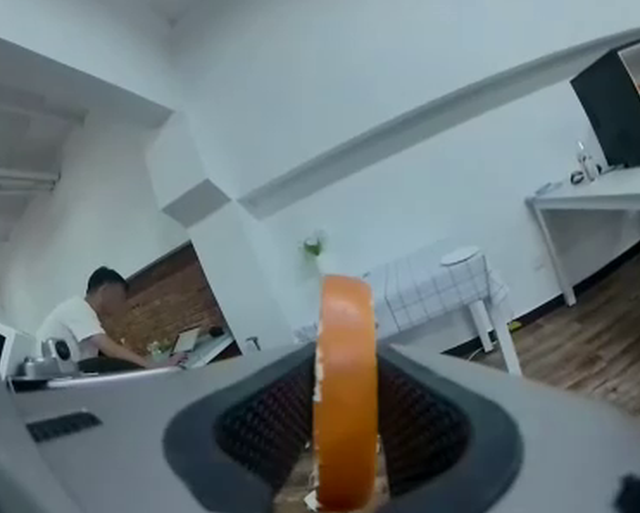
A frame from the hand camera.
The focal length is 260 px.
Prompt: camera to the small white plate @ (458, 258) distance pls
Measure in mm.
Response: It's roughly 898 mm from the lens.

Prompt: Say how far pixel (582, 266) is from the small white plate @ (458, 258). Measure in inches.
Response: Straight line: 47.0 in.

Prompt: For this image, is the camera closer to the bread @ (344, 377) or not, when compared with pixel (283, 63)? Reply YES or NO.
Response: YES

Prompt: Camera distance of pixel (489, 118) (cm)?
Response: About 121.5 cm from the camera.

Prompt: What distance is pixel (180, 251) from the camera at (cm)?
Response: 193.3 cm, roughly.

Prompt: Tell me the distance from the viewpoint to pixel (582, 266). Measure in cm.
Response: Close to 120.4 cm.

